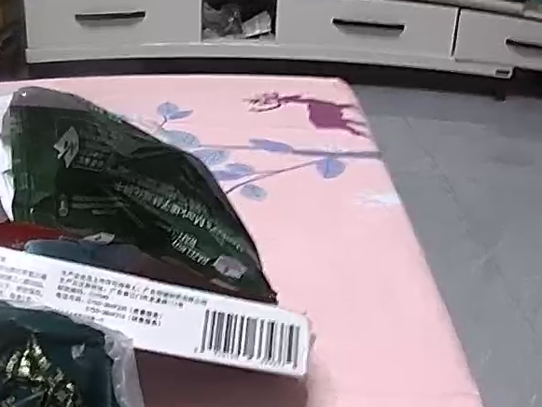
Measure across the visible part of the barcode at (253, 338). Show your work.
True size ≈ 3.2 cm
Opposite edges: (203, 330), (299, 347)
Apparent size = √((299 - 203)² + (347 - 330)²) = 97 px
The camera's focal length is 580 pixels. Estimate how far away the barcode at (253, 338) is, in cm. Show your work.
Distance = focal length · true size / apparent size = 580 · 3.2 / 97 = 19.1 cm
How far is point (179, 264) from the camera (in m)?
0.230
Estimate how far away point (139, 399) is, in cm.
15.0
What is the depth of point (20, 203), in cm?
17.6
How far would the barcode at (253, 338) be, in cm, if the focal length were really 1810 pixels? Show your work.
Distance = focal length · true size / apparent size = 1810 · 3.2 / 97 = 59.7 cm
